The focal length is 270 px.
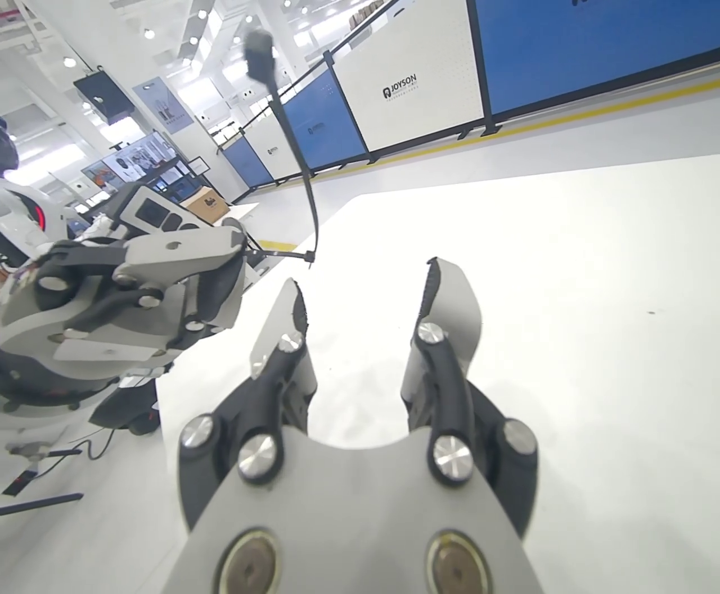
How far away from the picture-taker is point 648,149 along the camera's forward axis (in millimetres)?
1225

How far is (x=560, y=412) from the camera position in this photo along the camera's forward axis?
0.567ft

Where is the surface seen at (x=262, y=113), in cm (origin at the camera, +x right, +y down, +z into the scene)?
(-136.8, -230.3, 342.2)

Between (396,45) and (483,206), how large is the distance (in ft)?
8.416

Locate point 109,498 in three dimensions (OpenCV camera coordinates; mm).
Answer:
(-1242, 1054, 1204)

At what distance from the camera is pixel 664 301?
0.626 feet

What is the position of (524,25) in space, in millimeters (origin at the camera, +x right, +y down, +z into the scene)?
(1040, -1674, 1647)

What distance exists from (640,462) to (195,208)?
1768 millimetres

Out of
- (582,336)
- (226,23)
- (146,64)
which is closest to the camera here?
(582,336)

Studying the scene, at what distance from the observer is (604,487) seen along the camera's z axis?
14.1 cm

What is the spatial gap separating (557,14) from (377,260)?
227.2 cm

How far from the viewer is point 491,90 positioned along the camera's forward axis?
6.475ft

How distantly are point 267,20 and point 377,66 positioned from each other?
11.782ft

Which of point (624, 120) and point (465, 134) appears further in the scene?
point (465, 134)

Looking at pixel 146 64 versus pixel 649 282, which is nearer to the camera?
pixel 649 282

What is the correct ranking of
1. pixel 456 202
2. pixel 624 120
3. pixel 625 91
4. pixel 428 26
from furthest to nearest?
pixel 428 26
pixel 625 91
pixel 624 120
pixel 456 202

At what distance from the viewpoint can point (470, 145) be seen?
2.088 m

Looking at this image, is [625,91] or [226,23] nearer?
[625,91]

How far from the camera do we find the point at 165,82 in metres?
3.887

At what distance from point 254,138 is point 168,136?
147.2 centimetres

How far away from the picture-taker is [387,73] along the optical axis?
2299 mm

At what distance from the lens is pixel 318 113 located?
297.4 cm

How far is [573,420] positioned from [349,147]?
3.381 m
